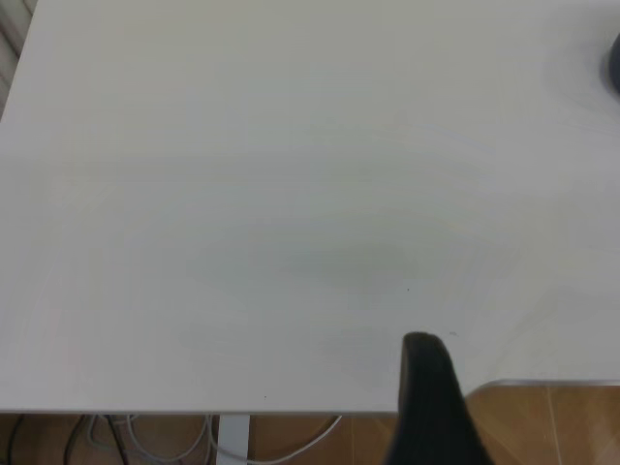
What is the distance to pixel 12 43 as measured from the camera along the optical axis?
2.132ft

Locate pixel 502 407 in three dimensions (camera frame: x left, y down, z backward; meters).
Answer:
(-0.409, 0.370, -1.318)

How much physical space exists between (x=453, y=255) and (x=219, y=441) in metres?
0.973

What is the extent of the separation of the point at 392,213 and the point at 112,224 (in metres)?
0.247

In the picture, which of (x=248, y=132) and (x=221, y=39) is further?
(x=221, y=39)

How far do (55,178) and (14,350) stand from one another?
0.528 ft

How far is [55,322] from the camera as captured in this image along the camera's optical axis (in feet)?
1.598

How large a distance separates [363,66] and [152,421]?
1051 mm

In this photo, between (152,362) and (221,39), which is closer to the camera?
(152,362)

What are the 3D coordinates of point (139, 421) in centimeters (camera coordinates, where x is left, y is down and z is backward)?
(40.3, 41.5, -135.9)

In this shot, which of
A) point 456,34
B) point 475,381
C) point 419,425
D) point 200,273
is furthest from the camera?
point 456,34

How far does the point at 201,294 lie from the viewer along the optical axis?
0.495m

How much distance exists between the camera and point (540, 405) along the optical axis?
132.1 cm

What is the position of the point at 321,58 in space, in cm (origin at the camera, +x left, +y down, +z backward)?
(-0.5, -18.4, -60.5)

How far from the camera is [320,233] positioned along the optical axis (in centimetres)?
51.7

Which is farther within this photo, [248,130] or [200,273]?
[248,130]

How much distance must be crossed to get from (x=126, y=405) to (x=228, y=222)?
171 mm

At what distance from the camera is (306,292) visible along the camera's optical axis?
49.3 centimetres

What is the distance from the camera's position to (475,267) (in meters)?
0.498

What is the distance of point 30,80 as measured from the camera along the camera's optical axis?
60.1 cm

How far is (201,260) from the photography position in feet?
1.669

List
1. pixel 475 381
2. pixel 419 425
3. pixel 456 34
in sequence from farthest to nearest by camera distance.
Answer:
pixel 456 34
pixel 475 381
pixel 419 425

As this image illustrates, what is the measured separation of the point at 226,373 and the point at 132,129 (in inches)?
10.20
